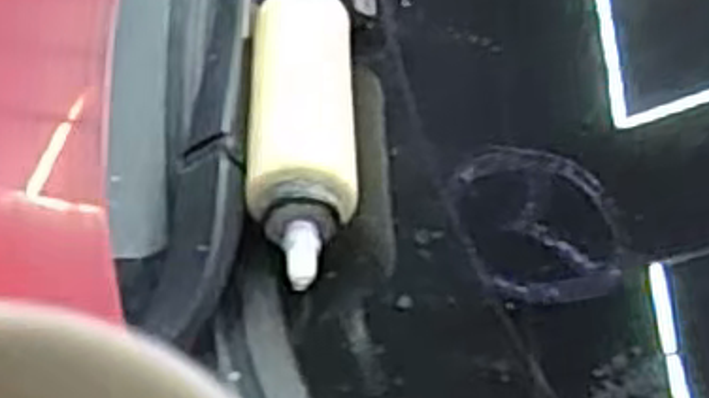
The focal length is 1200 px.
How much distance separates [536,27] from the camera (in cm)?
148.6

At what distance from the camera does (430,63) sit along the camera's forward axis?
146.9cm

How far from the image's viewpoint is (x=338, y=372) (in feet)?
1.816

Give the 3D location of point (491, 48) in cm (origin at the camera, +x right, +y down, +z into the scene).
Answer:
(16.6, -18.4, 145.6)

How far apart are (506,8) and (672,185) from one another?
43.2cm

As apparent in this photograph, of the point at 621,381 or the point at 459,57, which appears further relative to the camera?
the point at 459,57

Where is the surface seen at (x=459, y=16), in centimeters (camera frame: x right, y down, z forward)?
(12.6, -22.0, 143.8)

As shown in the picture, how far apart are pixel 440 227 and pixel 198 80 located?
0.180 metres

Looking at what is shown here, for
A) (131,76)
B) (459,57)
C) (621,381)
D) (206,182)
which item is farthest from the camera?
(459,57)

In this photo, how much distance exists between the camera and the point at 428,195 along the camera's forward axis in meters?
0.592

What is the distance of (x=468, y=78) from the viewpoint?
1.459 metres

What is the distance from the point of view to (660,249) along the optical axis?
109.9 cm

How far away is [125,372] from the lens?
1.038 ft

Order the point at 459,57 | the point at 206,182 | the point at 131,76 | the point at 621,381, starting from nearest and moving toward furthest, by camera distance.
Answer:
the point at 621,381 < the point at 206,182 < the point at 131,76 < the point at 459,57

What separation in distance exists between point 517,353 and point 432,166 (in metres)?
0.121

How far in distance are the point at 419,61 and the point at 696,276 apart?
0.498 meters

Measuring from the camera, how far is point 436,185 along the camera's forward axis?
0.591 m

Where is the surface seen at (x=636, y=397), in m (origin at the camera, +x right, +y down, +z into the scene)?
(0.114, 0.080, 0.494)

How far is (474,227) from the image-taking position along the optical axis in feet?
1.868

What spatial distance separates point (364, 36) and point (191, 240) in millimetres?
204

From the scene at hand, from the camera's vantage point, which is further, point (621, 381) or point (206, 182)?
point (206, 182)

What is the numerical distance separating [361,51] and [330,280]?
17.6 cm
